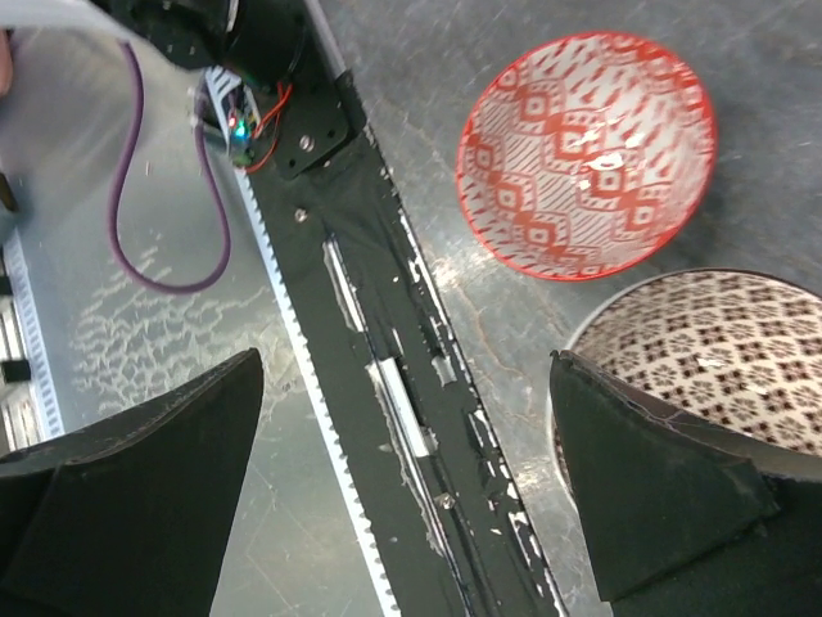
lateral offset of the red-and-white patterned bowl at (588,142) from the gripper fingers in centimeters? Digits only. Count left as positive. -10.1
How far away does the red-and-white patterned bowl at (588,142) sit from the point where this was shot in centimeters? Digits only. 27.6
